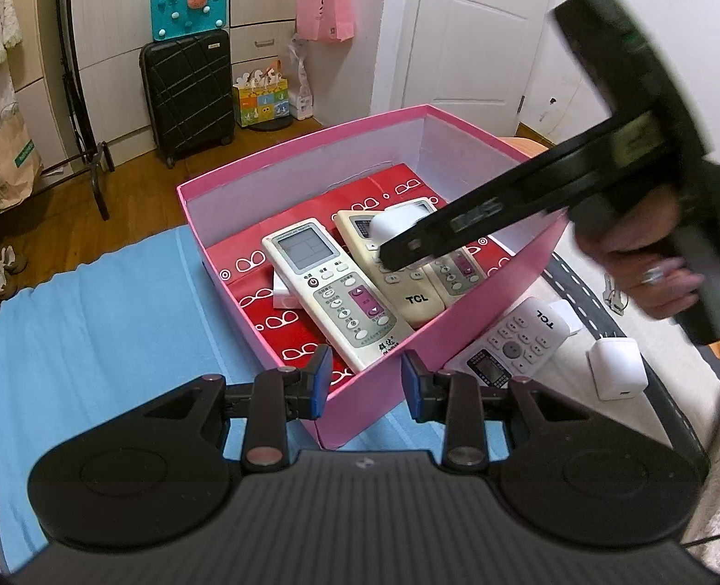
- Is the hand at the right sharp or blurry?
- Blurry
- distance from camera to the bed at pixel (105,314) in cm?
- 27.9 cm
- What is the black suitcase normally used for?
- Carrying belongings when travelling
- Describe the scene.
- A pink box with a red patterned bottom sits on a blue cloth and holds several remote controls, with another remote and a small white case lying beside it. A hand on the right holds a dark gripper-like device over the box, and a black gripper fills the bottom of the view. Behind are a wooden floor, a black suitcase, drawers and a white door.
